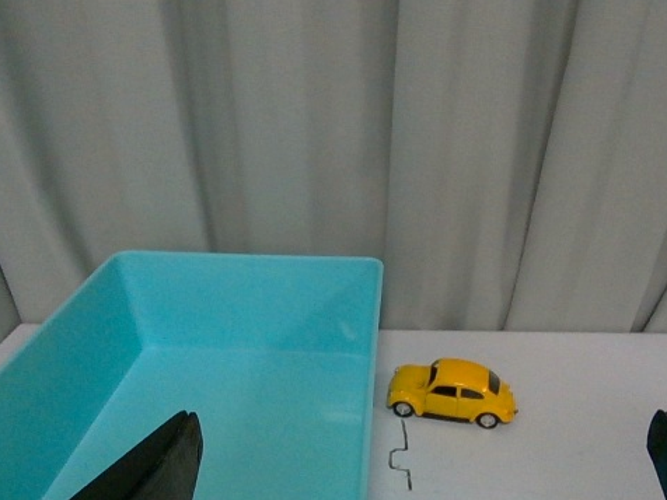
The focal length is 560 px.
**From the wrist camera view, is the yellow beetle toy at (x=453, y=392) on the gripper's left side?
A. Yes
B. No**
B

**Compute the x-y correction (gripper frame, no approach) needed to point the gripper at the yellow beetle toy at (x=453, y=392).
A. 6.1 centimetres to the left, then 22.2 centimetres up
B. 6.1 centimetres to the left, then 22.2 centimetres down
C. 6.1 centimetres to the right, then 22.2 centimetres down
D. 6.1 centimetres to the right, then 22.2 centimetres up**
C

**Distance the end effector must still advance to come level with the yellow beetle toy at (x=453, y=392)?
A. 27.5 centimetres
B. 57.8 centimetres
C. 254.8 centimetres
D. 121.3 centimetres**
A

